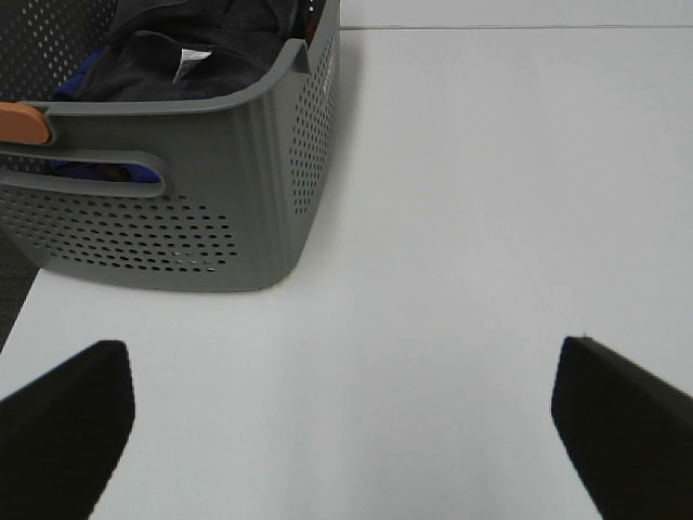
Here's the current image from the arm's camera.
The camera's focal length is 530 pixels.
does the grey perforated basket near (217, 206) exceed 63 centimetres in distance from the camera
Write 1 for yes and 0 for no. 0
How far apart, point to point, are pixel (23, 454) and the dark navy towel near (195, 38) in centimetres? 49 centimetres.
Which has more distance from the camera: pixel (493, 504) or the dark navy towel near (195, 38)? The dark navy towel near (195, 38).
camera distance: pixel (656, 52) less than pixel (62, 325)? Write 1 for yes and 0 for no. 0
